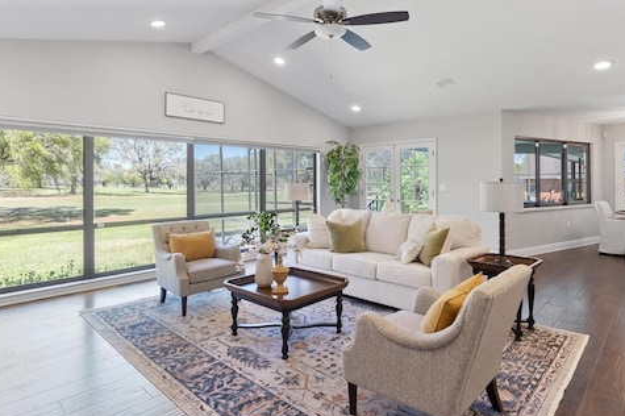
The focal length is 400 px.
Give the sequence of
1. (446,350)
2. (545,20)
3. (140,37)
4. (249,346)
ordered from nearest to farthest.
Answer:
(446,350) < (249,346) < (545,20) < (140,37)

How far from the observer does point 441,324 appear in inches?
80.7

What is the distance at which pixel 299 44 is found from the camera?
383cm

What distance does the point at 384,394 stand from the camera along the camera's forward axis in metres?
2.16

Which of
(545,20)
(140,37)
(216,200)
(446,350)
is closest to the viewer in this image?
(446,350)

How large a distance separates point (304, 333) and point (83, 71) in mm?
3963

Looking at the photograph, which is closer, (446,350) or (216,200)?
(446,350)

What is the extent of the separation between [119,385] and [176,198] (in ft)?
11.8

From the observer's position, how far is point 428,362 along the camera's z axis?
1.97 m

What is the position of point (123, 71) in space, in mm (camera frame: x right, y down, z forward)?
(-2401, -1740, 5003)

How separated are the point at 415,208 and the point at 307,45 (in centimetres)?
373

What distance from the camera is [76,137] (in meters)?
5.17

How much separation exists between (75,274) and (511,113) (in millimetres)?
6924

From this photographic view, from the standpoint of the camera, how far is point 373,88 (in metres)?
6.30

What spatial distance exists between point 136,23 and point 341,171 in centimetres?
453

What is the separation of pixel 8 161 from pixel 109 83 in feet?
4.78

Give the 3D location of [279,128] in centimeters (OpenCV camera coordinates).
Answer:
(-57, -141, 690)

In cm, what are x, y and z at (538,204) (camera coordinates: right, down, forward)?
(422, -7, 725)

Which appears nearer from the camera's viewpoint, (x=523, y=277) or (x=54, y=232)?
(x=523, y=277)

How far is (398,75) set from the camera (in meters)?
5.71

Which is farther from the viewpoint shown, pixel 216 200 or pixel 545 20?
pixel 216 200

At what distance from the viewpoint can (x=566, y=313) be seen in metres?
3.99

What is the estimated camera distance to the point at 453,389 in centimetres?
189
